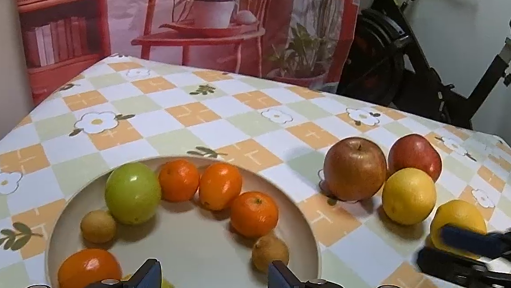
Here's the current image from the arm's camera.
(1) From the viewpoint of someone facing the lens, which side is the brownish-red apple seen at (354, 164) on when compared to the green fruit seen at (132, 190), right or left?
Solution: Left
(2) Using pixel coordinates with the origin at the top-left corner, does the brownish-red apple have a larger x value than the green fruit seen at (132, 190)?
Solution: Yes
